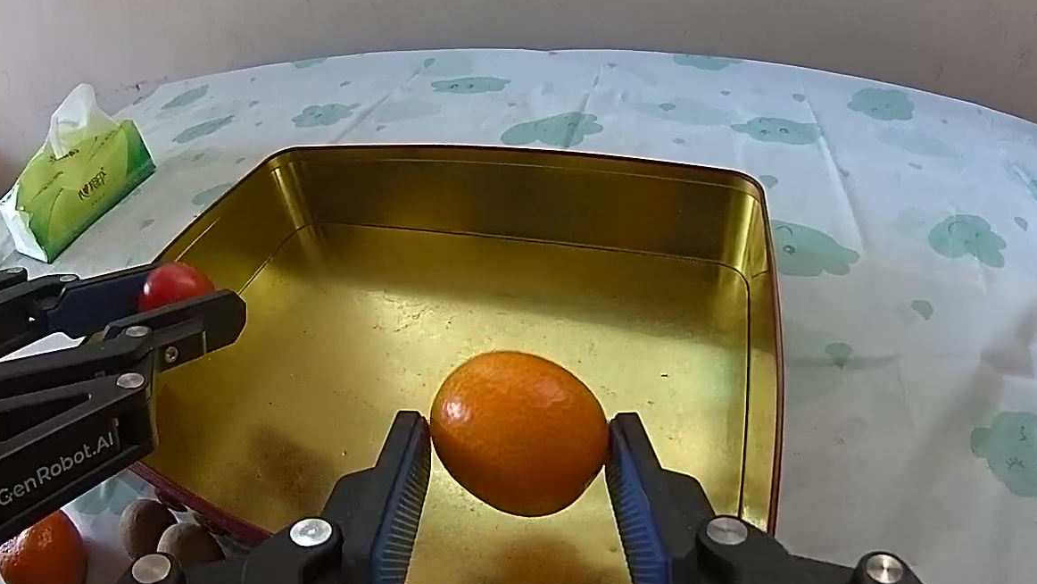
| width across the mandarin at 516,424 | 3.6 cm. |
